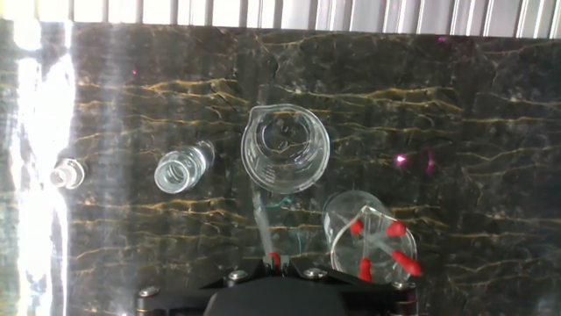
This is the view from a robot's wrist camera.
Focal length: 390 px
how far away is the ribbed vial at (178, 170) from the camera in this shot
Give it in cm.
41.2
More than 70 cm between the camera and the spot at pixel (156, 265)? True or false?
false
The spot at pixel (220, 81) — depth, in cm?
46.3
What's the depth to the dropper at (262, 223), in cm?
49.4
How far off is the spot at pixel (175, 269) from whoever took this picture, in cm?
50.5
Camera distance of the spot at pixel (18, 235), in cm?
49.4
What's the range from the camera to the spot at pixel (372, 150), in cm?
47.8
